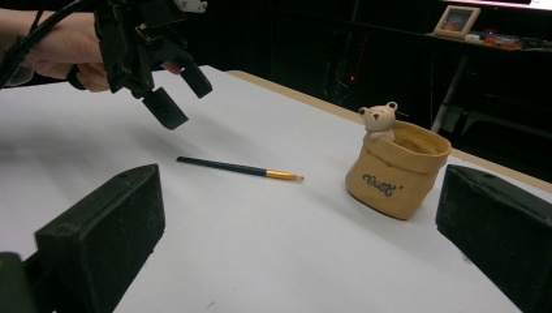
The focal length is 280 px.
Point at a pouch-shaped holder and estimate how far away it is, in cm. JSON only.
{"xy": [392, 175], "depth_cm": 26.3}
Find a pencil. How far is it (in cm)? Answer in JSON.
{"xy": [240, 168], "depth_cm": 32.7}
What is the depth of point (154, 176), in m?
0.08
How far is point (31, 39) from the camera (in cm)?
24.5
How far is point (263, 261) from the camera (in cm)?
22.5
